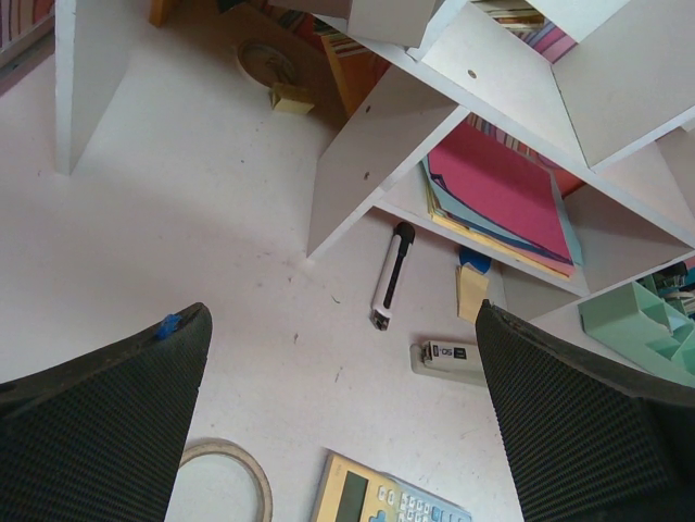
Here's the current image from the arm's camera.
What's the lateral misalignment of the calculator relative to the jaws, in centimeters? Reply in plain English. Probably 0.8 cm to the right.
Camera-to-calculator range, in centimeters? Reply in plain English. It's 36.2 cm away.
